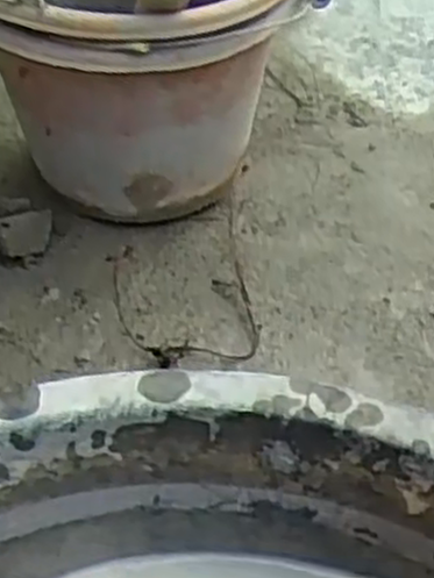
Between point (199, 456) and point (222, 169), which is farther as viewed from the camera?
point (222, 169)

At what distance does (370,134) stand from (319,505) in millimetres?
568

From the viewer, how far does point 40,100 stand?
2.440 feet

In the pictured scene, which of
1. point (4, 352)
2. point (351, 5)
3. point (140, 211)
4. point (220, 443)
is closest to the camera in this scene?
point (220, 443)

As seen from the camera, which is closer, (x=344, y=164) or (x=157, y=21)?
(x=157, y=21)

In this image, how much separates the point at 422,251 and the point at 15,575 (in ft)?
1.605

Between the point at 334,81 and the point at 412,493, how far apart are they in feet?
2.193

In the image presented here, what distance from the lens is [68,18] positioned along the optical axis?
2.134ft

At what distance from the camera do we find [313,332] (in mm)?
747

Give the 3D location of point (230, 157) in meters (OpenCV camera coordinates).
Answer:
(0.013, -0.116, 0.807)

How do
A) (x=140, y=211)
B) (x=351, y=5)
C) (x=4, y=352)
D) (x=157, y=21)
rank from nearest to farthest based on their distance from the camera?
(x=157, y=21)
(x=4, y=352)
(x=140, y=211)
(x=351, y=5)

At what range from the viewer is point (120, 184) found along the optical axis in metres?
0.799

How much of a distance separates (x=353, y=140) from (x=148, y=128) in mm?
269

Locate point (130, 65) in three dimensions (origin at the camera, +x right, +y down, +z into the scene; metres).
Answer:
(-0.062, -0.161, 0.666)

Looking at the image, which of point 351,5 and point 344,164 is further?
point 351,5

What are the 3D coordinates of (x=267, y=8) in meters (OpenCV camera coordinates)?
(0.037, -0.205, 0.670)

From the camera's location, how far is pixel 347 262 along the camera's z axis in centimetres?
80.7

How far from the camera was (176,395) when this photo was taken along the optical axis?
422mm

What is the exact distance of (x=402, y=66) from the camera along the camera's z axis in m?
1.031

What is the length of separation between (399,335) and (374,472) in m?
0.343

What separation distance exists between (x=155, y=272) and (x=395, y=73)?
404 millimetres

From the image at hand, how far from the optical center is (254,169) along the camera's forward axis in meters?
0.920

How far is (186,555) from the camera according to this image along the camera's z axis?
1.546 ft
